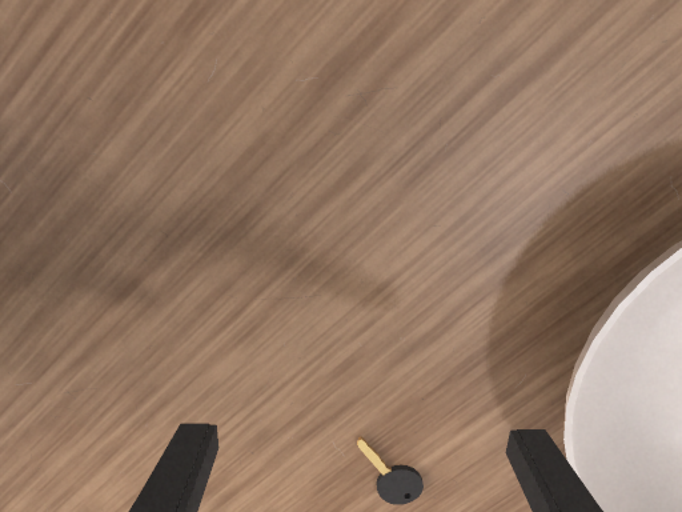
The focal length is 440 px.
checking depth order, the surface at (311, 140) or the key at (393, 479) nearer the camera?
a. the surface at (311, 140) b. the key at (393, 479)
a. the surface at (311, 140)
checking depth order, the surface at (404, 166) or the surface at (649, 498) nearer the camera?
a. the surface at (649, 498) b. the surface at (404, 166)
b. the surface at (404, 166)
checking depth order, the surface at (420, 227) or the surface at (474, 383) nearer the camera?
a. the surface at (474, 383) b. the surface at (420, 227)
b. the surface at (420, 227)
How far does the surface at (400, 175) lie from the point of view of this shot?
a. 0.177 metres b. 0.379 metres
a. 0.177 metres
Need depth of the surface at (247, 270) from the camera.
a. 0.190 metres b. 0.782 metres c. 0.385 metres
a. 0.190 metres
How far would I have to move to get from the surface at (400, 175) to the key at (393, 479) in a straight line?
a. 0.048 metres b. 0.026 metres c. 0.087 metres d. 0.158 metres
d. 0.158 metres
